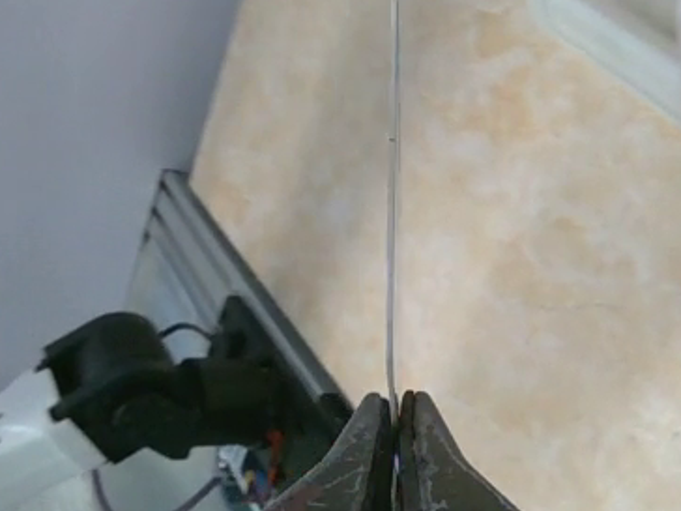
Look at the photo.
The distance from the camera to the spot at (373, 483) is 10 centimeters.
The distance between the lens and the spot at (511, 253) is 41 centimeters.
The spot at (603, 27) has a depth from the camera of 32 centimeters.
Looking through the camera, the spot at (594, 500) is about 35 centimeters away.
